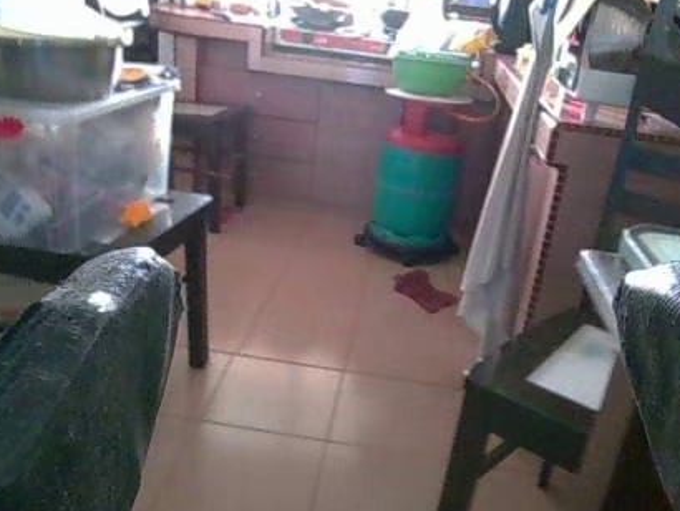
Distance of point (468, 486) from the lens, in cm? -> About 93.9 cm.
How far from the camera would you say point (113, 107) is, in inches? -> About 44.9 in.
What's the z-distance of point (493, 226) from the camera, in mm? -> About 1459 mm.
